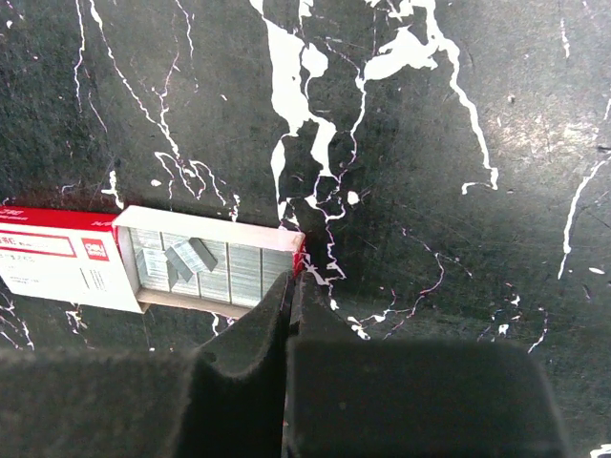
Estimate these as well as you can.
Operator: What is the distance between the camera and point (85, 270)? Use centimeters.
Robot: Estimated at 16.5 cm.
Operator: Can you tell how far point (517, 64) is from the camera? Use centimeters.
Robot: About 10.4 cm.
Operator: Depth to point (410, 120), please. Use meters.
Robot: Its depth is about 0.118 m.
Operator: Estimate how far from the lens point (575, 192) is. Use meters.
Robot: It's 0.116 m away.
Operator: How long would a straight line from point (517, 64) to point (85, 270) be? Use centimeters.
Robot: roughly 16.4 cm
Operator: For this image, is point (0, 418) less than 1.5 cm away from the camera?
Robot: Nope
